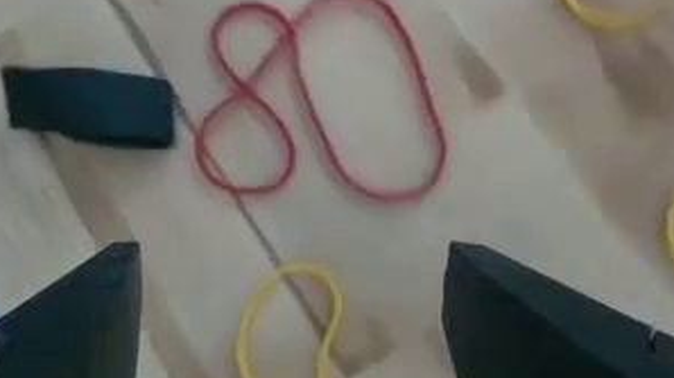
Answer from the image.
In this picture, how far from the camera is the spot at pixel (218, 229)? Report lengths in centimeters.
22.2
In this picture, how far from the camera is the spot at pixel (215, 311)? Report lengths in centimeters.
21.7
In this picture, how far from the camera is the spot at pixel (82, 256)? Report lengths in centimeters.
22.1
